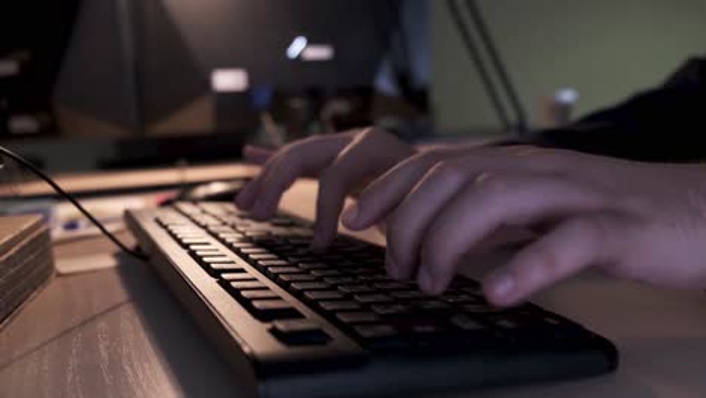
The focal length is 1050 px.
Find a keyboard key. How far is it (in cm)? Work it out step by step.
Position in the image: (299, 332)
Endpoints: (272, 327), (329, 336)
Apparent size = √((329 - 272)² + (336 - 327)²) = 58 px
Physical size ≈ 1.5 cm
Depth = focal length · physical size / apparent size = 1050 · 1.5 / 58 = 27.2 cm
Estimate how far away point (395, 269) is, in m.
0.330
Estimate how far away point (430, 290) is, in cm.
31.1
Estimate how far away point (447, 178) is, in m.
0.319
